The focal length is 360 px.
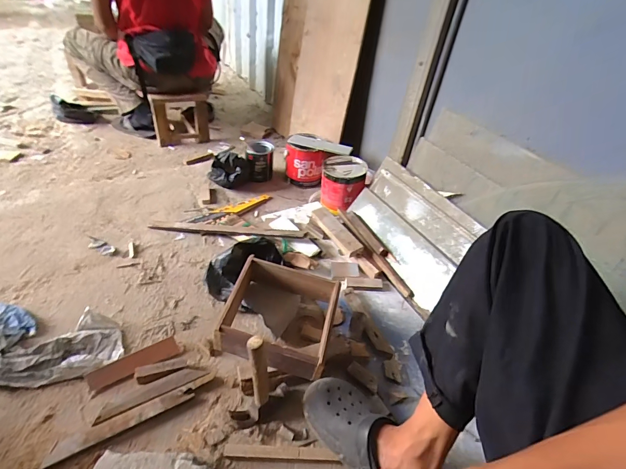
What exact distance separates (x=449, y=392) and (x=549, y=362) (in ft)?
0.484

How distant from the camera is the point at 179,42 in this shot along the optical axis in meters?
1.453

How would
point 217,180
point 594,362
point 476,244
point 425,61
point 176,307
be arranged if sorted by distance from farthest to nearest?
point 217,180 > point 425,61 > point 176,307 > point 476,244 > point 594,362

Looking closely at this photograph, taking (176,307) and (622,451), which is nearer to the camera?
(622,451)

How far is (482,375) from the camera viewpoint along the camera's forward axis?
0.467 meters

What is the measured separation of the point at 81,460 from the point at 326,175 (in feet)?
3.007

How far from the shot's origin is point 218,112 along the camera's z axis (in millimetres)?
1893

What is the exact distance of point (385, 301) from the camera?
3.144ft

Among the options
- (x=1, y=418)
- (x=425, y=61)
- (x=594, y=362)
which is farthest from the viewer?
(x=425, y=61)

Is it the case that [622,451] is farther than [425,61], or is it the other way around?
[425,61]

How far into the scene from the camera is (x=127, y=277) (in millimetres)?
940

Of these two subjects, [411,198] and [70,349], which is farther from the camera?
[411,198]

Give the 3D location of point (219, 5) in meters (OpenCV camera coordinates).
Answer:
(-0.562, -1.375, 2.134)

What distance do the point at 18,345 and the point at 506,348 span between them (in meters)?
0.930

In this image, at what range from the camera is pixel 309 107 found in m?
1.477

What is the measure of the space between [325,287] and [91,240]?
71.1cm

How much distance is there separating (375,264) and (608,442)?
28.66 inches

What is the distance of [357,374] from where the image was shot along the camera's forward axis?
0.757 m

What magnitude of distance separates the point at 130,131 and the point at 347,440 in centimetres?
157.1

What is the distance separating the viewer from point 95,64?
4.664 feet

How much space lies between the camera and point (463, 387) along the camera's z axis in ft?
1.714

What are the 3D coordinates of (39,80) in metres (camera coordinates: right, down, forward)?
(-1.533, -0.863, 1.994)

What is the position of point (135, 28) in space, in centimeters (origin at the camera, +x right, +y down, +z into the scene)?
(-65.7, -76.3, 131.5)
